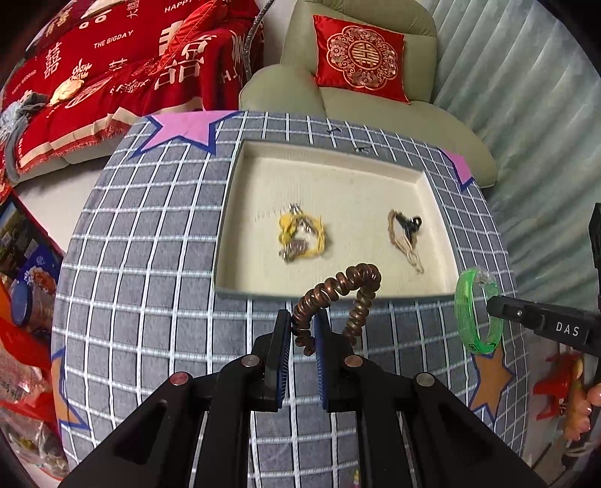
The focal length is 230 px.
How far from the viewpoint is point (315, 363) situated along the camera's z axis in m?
0.210

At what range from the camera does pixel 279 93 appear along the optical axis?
1.721 feet

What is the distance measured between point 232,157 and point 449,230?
329mm

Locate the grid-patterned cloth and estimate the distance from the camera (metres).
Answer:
(150, 300), 0.203 metres

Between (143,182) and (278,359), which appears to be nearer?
(278,359)

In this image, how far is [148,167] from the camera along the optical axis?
27.3 centimetres

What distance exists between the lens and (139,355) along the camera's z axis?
0.579 ft

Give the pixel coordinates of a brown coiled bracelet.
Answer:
(340, 291)

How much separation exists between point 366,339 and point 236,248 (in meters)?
0.171

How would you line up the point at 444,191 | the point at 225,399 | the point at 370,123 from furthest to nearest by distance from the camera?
the point at 370,123, the point at 444,191, the point at 225,399

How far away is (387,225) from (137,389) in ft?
1.183

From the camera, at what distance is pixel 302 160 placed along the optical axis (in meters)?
0.318

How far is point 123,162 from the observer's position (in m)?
0.267

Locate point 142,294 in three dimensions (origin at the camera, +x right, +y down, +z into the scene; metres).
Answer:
(-0.173, 0.041, 0.203)

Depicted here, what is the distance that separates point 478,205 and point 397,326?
0.358 m

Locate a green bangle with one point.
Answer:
(475, 315)

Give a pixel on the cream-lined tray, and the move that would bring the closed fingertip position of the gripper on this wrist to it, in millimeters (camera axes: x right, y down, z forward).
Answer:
(338, 188), offset (49, -130, 179)

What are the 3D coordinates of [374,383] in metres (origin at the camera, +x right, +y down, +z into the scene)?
(0.022, 0.039, 0.062)

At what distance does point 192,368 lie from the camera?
0.608ft

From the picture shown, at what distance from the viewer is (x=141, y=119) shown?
1.049 ft

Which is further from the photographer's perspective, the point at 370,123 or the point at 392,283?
the point at 370,123
